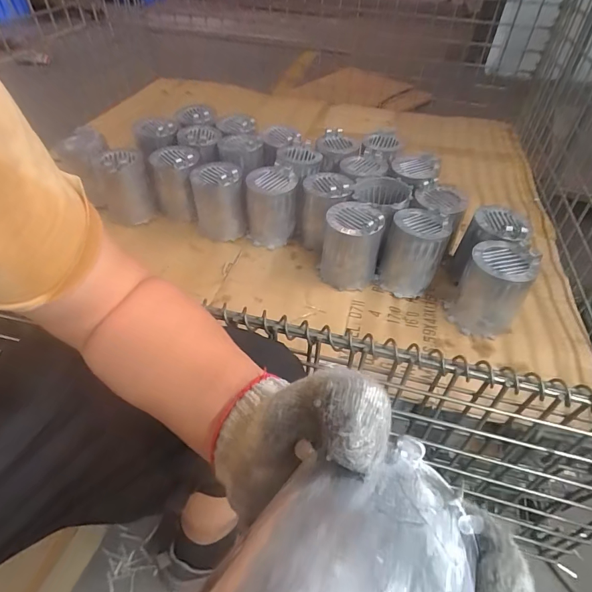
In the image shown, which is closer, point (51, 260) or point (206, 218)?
point (51, 260)

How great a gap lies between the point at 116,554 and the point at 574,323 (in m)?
0.862

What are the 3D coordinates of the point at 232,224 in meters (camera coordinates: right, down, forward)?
(-0.114, -0.130, 0.694)

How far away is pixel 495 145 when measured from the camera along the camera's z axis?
1.073 metres

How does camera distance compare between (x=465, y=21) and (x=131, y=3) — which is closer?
(x=465, y=21)

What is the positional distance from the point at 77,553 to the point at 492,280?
33.49 inches

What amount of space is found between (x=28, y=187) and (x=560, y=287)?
0.703 m

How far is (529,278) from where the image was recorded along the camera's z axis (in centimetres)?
47.6

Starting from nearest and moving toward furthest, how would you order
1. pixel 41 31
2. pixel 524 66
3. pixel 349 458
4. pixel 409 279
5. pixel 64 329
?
pixel 349 458 < pixel 64 329 < pixel 409 279 < pixel 41 31 < pixel 524 66

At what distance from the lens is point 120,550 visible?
0.712 metres

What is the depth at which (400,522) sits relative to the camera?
0.137m

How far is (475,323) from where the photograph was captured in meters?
0.546

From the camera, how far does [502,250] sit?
52.6 cm

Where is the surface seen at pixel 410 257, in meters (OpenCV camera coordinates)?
(0.174, -0.059, 0.577)

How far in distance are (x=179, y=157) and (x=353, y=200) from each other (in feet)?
1.022

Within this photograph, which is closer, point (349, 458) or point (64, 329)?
point (349, 458)

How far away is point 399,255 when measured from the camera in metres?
0.586

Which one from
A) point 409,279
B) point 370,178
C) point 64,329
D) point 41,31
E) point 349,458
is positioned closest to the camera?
point 349,458

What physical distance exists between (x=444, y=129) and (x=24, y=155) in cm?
121.0

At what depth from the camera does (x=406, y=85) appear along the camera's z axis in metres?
1.996

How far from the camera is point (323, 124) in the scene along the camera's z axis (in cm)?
125.2

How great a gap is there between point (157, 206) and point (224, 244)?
155mm

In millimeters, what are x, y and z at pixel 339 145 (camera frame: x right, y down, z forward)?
(87, -299, 753)
